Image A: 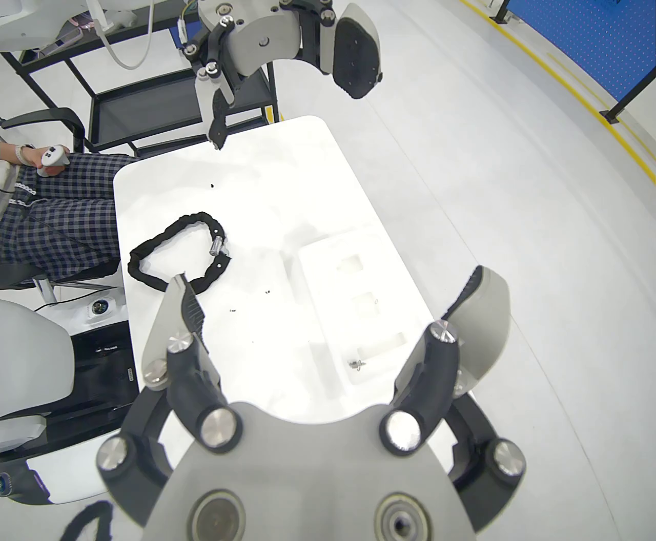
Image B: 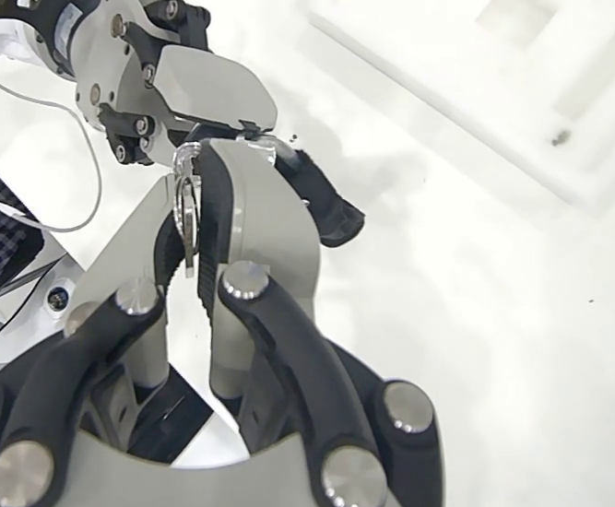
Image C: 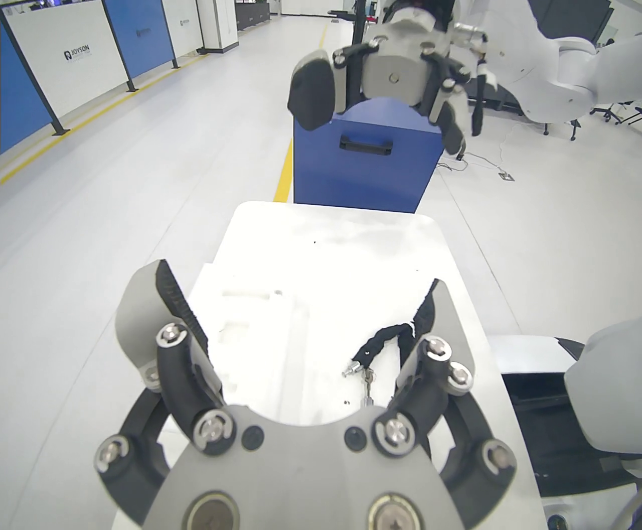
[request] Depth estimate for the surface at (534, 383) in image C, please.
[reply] 27.2 inches
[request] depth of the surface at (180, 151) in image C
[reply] 85.9 inches
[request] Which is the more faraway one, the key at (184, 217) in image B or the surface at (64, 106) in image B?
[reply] the surface at (64, 106) in image B
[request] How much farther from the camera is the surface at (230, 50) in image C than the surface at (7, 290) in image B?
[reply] 168.8 inches
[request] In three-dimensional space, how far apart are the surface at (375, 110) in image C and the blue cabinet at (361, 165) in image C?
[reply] 6.7 inches
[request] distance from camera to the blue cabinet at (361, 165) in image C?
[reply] 27.2 inches
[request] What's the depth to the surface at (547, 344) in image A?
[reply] 44.0 inches
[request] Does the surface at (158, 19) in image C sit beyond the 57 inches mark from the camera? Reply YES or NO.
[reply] YES
